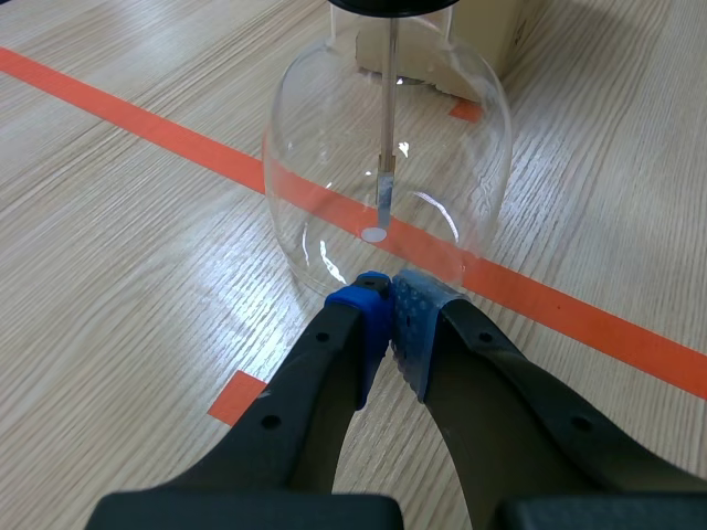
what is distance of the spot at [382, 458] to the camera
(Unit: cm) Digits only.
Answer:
15.5
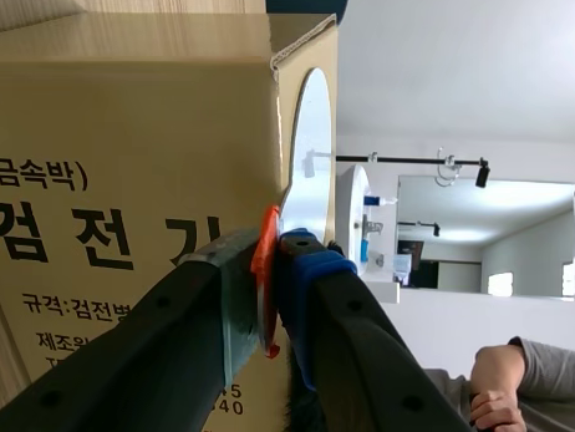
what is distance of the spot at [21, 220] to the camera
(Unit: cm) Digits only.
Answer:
14.6
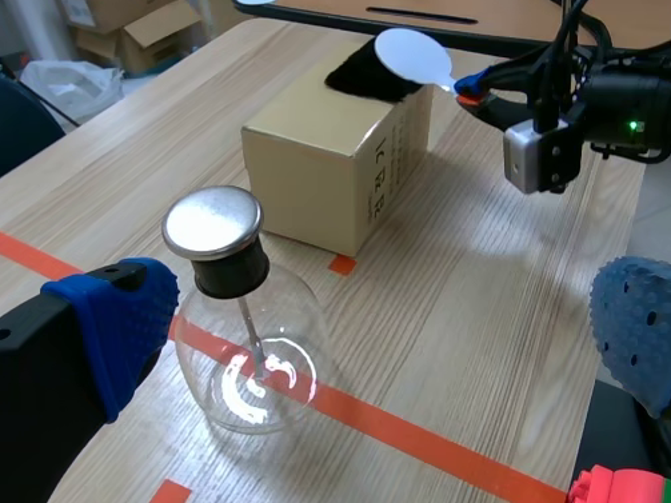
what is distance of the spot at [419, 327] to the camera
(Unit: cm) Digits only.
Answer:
38.6
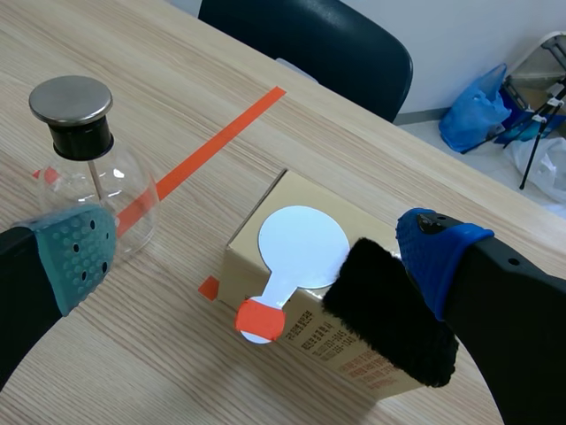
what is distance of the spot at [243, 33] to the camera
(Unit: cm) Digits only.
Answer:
64.4
